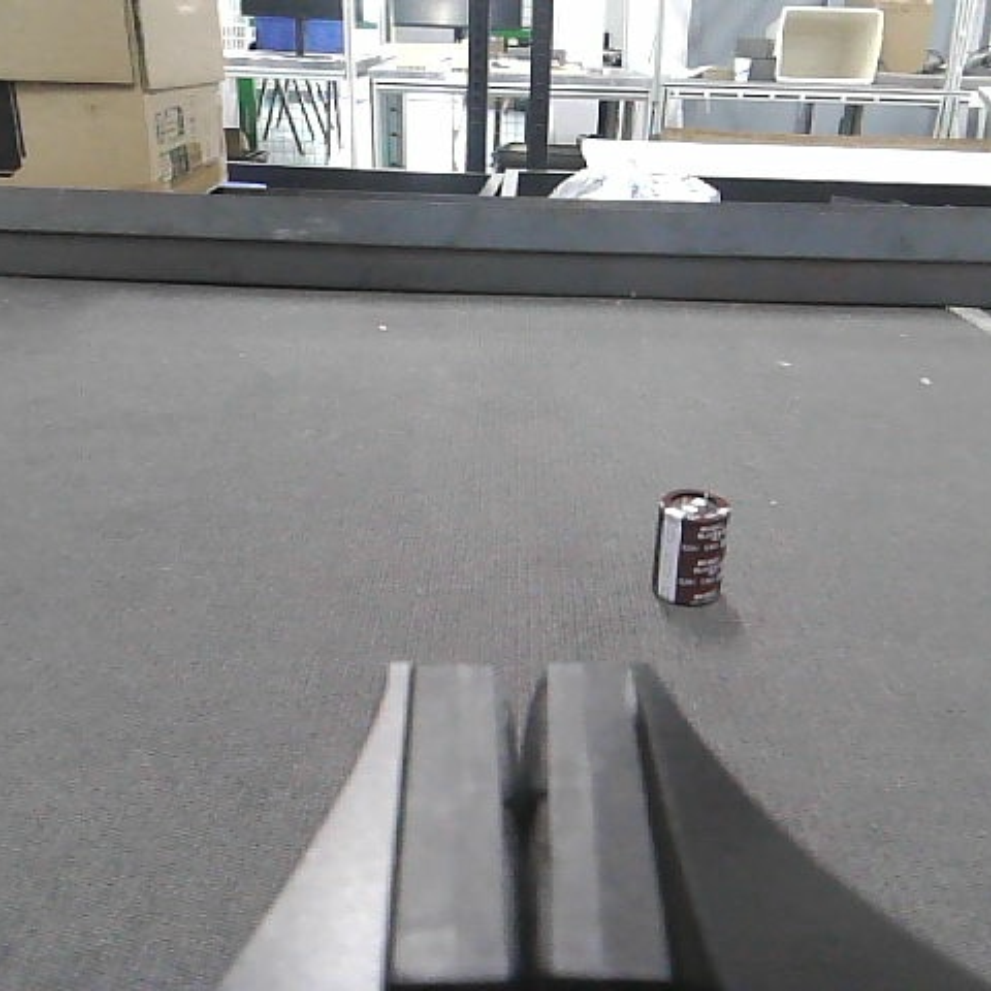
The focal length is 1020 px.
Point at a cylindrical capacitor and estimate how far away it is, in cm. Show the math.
Position in the image: (690, 546)
Edges: (684, 606), (696, 489)
Apparent size = √((696 − 684)² + (606 − 489)²) = 118 px
True size ≈ 5.1 cm
Distance from the camera = focal length × true size ÷ apparent size = 1020 × 5.1 ÷ 118 = 44.1 cm
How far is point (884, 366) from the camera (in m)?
0.741
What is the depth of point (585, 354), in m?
0.750
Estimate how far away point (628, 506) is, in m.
0.522
